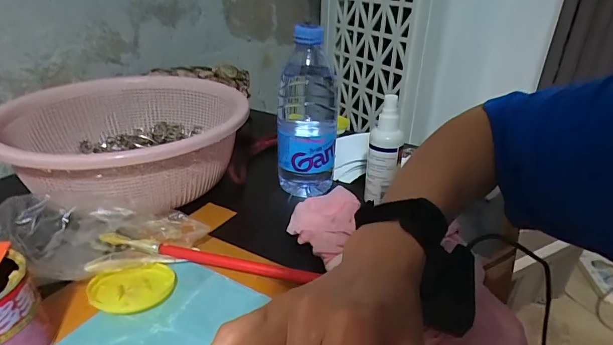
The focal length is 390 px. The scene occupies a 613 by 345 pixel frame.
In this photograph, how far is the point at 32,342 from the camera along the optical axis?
0.268 metres

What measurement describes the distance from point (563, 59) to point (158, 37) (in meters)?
0.695

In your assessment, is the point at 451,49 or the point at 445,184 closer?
the point at 445,184

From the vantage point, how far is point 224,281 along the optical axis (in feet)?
1.150

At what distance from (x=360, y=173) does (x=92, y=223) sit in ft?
1.055

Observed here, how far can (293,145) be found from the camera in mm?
449

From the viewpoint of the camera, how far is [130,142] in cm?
54.6

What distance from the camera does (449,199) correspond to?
1.346 feet

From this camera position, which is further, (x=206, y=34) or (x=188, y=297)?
(x=206, y=34)

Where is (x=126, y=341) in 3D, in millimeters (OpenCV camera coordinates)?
(-137, 129, 295)

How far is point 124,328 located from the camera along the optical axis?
30.5 cm

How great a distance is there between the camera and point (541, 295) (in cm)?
117.9

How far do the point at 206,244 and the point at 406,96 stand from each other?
1.626 feet

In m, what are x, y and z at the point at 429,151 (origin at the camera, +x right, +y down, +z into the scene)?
(0.117, -0.020, 0.371)

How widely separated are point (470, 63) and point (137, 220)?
2.052ft

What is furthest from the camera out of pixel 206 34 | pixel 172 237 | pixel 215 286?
pixel 206 34

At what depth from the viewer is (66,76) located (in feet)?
1.845

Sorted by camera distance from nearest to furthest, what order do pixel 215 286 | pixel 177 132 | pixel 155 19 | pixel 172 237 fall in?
1. pixel 215 286
2. pixel 172 237
3. pixel 177 132
4. pixel 155 19

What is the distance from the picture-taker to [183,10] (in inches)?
27.70

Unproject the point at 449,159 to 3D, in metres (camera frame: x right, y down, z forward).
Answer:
(0.141, -0.013, 0.382)

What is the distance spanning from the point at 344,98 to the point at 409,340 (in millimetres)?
864

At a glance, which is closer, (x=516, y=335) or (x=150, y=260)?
(x=516, y=335)

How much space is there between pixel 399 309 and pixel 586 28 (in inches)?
26.32
